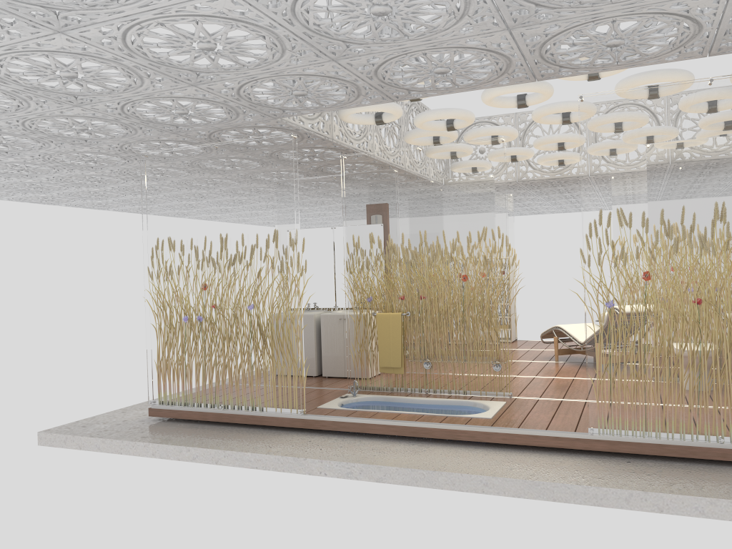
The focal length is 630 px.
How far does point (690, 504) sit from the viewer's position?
13.1 feet

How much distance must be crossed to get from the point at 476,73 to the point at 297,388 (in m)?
3.15

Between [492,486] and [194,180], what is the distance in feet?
13.0

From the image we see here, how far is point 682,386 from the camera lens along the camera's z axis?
15.1ft

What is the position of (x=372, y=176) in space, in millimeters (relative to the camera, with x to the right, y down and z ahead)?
(66, -1066, 6875)

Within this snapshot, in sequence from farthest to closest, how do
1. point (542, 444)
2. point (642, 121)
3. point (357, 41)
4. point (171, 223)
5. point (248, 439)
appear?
point (171, 223)
point (248, 439)
point (542, 444)
point (642, 121)
point (357, 41)

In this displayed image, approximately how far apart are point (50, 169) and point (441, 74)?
231 inches

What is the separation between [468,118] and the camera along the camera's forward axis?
7.20 m

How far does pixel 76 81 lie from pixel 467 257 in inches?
152

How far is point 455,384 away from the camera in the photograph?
6.55 meters

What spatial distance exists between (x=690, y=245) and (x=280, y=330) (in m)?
3.49

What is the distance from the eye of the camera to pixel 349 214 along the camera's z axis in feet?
22.9

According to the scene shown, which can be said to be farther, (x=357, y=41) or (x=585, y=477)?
(x=585, y=477)

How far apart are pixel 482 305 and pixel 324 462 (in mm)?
2383

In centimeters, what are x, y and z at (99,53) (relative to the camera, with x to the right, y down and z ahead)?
(-174, -145, 415)

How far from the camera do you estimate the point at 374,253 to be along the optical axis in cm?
688

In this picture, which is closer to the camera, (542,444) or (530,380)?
(542,444)

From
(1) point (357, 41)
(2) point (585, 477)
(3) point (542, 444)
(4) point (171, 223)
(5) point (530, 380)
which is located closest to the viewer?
(1) point (357, 41)

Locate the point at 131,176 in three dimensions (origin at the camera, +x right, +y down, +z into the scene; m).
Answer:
(-3.37, -1.42, 9.14)

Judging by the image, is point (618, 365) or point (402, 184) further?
point (402, 184)

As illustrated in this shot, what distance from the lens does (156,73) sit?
181 inches

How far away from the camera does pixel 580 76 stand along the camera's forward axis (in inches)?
227

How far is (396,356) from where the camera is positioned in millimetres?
6710
